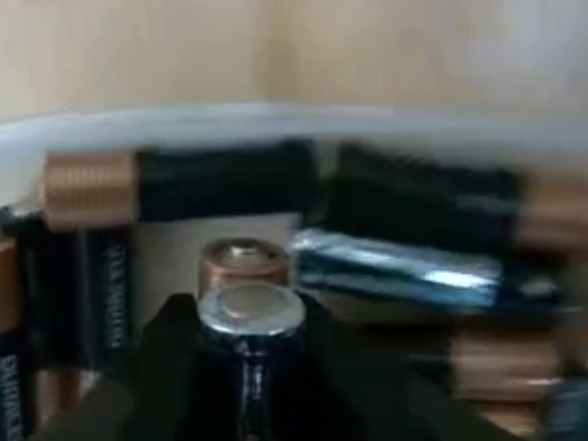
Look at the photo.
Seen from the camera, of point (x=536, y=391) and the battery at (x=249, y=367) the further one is point (x=536, y=391).
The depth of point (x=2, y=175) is 11.4 centimetres.
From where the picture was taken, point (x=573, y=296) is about 10.9 centimetres away.
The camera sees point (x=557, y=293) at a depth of 10.6 centimetres.
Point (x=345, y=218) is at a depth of 10.0 centimetres.
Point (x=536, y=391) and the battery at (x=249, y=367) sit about 5.0 centimetres from each other.
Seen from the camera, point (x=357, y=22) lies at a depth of 11.0 centimetres.
